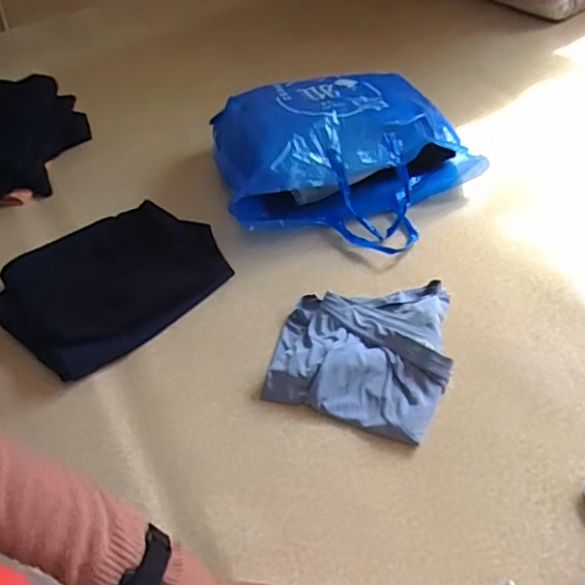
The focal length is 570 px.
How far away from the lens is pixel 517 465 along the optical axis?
63.3 centimetres

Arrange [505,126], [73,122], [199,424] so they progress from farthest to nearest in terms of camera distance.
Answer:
[73,122] → [505,126] → [199,424]

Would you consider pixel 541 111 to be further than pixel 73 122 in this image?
No

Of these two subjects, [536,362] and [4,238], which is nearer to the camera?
[536,362]

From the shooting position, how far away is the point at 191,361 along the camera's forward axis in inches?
30.48

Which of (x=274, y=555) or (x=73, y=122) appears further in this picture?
(x=73, y=122)

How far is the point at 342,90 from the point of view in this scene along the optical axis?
99.8 cm

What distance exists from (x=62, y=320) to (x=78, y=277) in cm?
7.9

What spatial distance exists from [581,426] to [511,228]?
35.2 centimetres

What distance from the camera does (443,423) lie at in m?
0.671

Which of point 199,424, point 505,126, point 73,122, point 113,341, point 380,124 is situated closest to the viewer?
point 199,424

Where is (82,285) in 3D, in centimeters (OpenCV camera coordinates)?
(-30.0, -1.0, 82.0)

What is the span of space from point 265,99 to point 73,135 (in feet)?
1.514

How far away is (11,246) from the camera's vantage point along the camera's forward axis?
1089mm

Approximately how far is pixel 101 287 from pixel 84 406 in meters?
0.171

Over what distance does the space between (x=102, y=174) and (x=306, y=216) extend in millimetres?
421

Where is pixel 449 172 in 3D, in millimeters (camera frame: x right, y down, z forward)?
(280, -214, 1006)

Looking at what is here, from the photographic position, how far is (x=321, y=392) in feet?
2.292

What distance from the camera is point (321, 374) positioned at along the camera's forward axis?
2.306 feet

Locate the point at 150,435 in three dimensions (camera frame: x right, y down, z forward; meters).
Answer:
(-0.174, 0.176, 0.706)

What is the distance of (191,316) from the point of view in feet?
2.739

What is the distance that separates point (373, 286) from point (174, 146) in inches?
39.20

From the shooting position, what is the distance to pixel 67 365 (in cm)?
76.6
